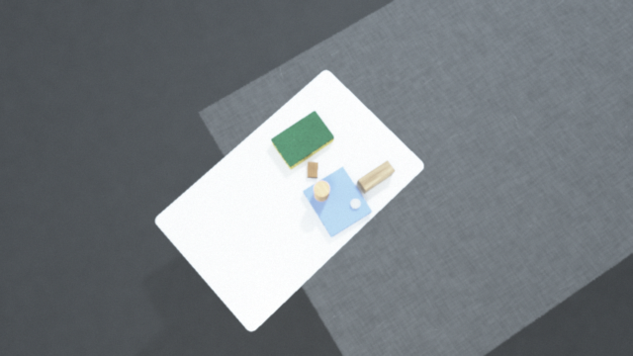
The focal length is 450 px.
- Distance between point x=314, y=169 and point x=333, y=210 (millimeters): 96 mm
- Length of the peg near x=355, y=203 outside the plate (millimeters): 6 mm
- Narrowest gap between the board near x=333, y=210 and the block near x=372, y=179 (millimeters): 8 mm
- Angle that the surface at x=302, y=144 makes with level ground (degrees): 0 deg
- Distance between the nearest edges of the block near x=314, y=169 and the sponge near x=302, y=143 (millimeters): 7 mm
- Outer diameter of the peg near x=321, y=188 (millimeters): 32 mm
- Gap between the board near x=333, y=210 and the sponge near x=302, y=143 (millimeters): 54 mm
